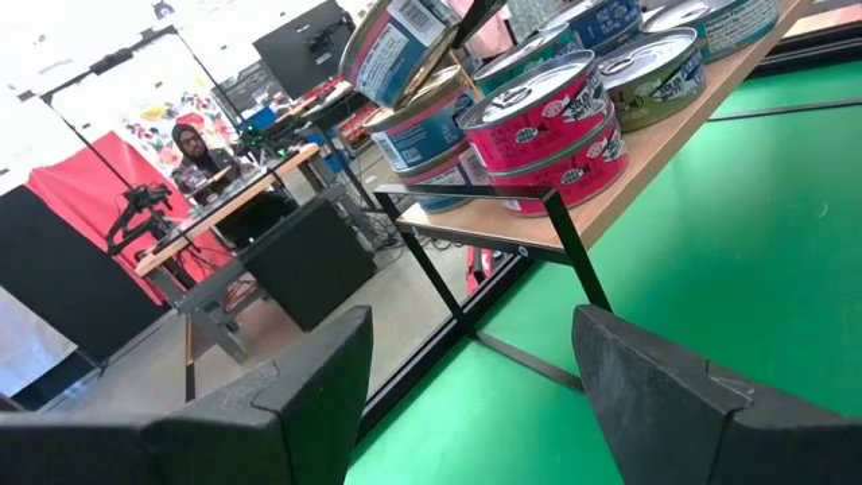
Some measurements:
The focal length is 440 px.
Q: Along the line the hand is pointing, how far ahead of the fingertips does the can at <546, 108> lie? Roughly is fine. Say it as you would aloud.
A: Five inches
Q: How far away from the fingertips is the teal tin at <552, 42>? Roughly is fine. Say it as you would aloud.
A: Eleven inches
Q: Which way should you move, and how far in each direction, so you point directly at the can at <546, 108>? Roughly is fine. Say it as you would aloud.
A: Right two inches and up two inches
